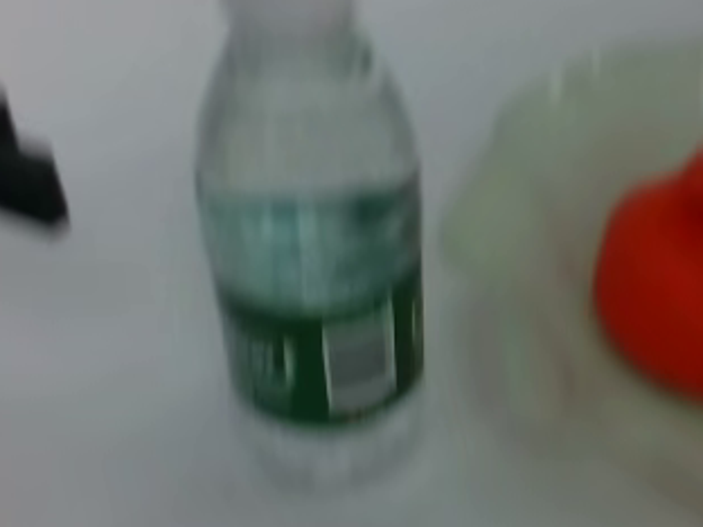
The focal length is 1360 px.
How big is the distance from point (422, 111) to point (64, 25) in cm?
16.8

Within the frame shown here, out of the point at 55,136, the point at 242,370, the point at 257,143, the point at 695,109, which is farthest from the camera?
the point at 55,136

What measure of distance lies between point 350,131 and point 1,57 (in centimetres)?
30.4

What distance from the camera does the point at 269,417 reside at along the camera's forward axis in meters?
0.394

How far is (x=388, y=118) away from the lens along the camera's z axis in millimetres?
341

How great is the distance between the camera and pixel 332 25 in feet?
1.044

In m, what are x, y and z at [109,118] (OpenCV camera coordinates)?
(-0.097, -0.058, 0.560)

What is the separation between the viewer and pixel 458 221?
1.381ft

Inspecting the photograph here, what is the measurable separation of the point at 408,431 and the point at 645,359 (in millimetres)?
78

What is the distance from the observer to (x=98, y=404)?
1.459 ft

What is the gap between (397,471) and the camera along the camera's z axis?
0.418 m

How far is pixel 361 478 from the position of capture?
16.27 inches

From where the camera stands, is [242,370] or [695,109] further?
[695,109]

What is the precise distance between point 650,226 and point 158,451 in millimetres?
168

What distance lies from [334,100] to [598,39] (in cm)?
28.8

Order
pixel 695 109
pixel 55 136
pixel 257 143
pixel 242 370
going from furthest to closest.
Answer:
pixel 55 136, pixel 695 109, pixel 242 370, pixel 257 143

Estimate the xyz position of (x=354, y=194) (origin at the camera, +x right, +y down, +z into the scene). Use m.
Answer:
(0.001, -0.017, 0.341)

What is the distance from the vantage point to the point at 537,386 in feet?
1.446

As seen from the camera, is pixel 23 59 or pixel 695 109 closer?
pixel 695 109

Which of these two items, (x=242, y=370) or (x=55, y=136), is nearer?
(x=242, y=370)

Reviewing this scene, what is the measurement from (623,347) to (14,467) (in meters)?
0.192

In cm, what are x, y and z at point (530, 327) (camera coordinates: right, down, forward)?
(5.6, 2.0, 42.1)

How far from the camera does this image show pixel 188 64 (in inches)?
23.05
